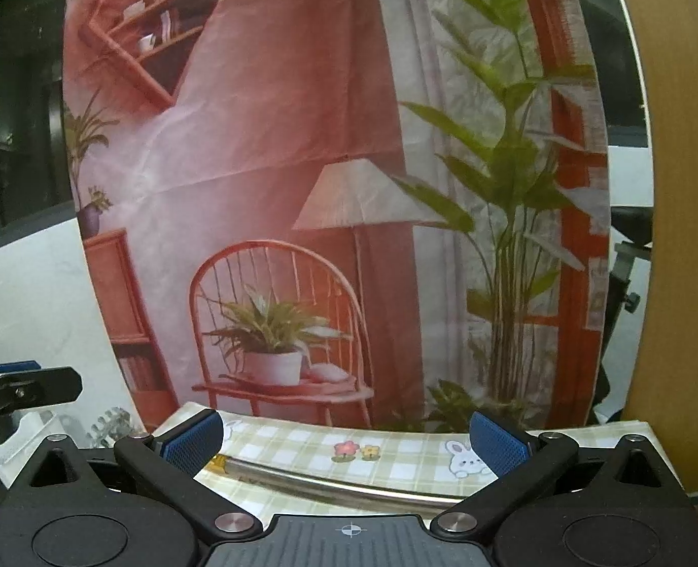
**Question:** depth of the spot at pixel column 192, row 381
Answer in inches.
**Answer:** Around 35.4 in

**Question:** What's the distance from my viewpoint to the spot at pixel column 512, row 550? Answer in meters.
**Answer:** Around 0.044 m

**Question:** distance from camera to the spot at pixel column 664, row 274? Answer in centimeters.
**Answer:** Around 42.5 cm

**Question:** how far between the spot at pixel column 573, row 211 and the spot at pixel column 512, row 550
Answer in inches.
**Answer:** Around 27.5 in

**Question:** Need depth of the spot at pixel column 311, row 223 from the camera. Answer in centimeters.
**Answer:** Around 71.4 cm

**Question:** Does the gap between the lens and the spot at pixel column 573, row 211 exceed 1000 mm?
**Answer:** Nope

